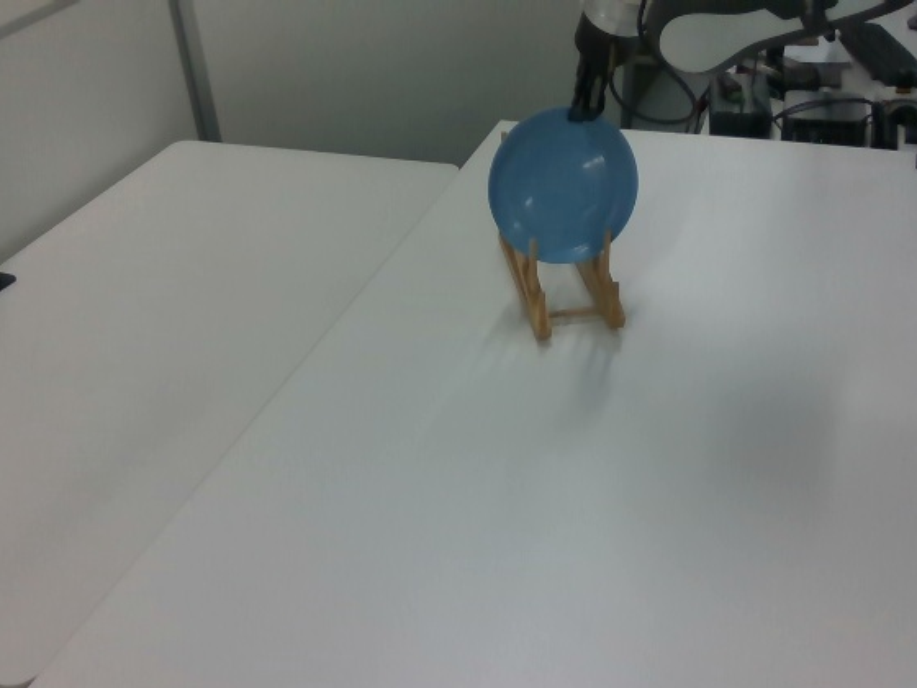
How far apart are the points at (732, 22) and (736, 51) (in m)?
0.033
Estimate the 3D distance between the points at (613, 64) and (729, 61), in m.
0.202
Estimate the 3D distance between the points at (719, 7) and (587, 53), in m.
0.234
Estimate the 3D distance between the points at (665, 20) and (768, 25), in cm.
9.7
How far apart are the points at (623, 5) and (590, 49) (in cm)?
8.5
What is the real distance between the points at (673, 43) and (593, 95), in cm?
21.2
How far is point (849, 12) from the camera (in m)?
0.910
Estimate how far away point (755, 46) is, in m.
0.965
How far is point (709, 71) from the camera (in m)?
0.999
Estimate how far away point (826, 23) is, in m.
0.925
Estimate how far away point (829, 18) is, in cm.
92.1
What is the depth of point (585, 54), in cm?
116.2
